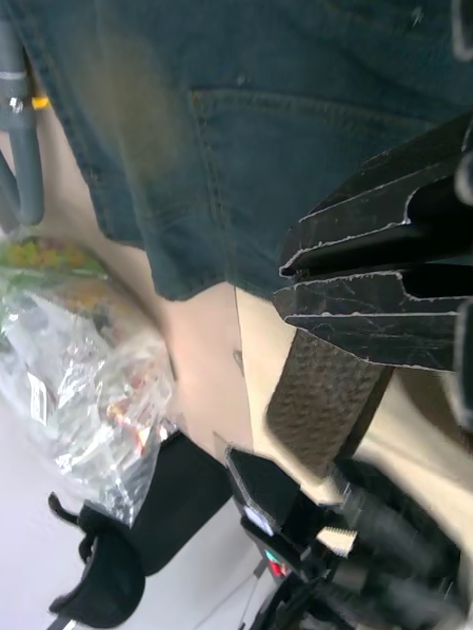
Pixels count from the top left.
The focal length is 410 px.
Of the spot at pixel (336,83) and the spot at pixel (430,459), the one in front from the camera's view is the spot at pixel (336,83).
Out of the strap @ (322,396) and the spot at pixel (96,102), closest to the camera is the strap @ (322,396).
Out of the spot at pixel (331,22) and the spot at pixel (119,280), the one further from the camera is the spot at pixel (119,280).
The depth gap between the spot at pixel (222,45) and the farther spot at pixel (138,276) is 26 cm.
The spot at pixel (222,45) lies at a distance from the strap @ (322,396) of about 18 cm.
